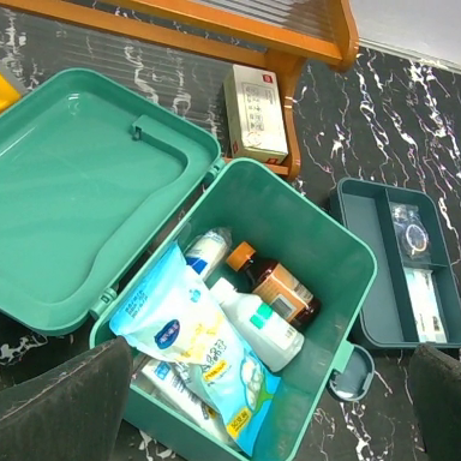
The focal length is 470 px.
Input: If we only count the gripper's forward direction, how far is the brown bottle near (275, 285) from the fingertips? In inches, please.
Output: 8.5 in along the approach axis.
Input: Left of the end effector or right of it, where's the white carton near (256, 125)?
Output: left
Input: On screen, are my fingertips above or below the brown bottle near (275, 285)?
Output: In the image, the fingertips are below the brown bottle near (275, 285).
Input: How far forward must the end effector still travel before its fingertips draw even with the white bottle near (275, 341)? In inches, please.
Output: About 6.3 in, forward only.
